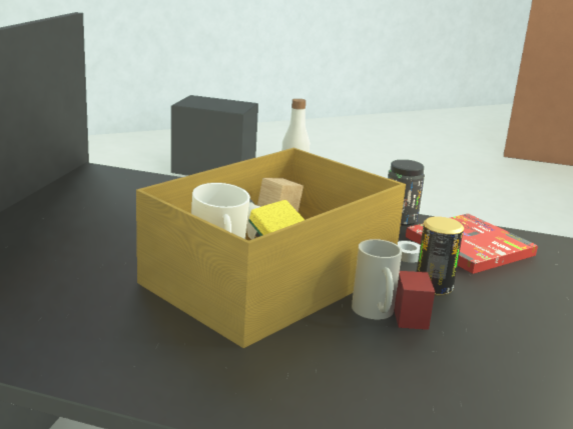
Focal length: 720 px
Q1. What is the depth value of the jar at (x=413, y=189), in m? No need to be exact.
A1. 1.5 meters

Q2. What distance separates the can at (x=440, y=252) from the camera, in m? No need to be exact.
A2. 1.2 meters

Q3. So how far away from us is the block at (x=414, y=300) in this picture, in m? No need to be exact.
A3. 1.1 meters

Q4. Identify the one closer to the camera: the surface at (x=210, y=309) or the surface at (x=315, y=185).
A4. The surface at (x=210, y=309)

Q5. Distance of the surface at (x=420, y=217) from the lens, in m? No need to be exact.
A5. 1.6 meters

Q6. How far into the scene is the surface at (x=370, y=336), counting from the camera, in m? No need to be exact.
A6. 1.1 meters

